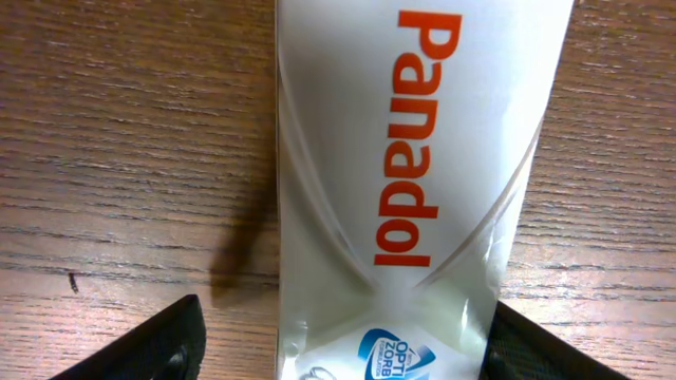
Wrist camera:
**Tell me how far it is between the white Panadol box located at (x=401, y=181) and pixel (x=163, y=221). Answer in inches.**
2.8 inches

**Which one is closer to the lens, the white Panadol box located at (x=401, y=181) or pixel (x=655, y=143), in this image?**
the white Panadol box located at (x=401, y=181)

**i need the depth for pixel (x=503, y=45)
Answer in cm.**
6.1 centimetres

